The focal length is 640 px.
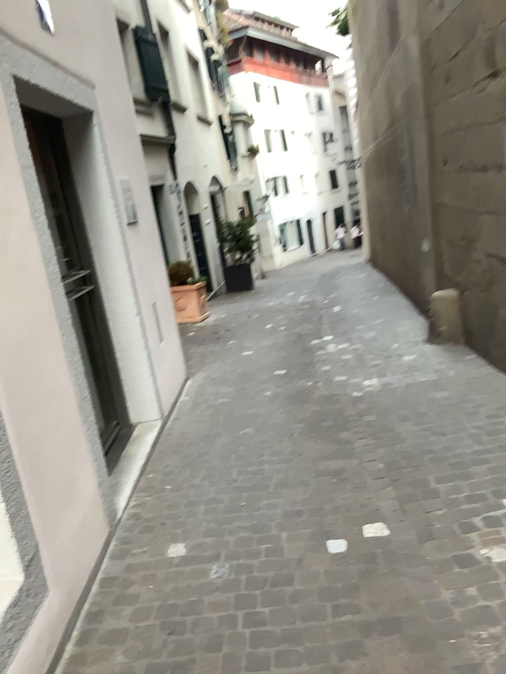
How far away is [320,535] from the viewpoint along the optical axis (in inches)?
108

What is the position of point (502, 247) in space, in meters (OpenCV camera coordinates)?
(1.68, -0.60, 4.28)

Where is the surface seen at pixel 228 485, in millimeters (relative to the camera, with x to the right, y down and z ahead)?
(-129, 788, 3362)

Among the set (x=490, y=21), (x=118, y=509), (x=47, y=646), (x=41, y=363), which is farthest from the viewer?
(x=490, y=21)

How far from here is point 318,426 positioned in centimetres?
405

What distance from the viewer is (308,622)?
2.19m

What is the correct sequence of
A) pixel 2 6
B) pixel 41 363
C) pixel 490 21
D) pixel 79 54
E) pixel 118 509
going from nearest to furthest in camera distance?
pixel 41 363
pixel 2 6
pixel 118 509
pixel 79 54
pixel 490 21

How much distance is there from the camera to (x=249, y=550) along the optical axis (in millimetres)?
2686

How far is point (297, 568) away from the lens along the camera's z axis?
8.25 ft

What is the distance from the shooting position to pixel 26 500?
6.96 feet

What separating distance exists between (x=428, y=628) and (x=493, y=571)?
0.39m

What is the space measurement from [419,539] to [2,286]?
1898mm

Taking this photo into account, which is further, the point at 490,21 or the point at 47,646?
the point at 490,21

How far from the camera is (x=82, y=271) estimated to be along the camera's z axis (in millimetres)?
4141

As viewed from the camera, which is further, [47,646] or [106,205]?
[106,205]

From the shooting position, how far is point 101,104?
4.16 metres

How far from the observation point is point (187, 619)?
7.50ft

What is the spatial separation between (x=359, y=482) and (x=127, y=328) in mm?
1896

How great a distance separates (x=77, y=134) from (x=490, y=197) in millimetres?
2784

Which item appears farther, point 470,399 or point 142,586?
point 470,399

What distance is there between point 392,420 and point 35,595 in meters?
2.49

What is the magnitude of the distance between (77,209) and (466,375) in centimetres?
293

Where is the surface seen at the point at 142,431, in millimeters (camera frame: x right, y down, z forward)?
(-730, 628, 4195)
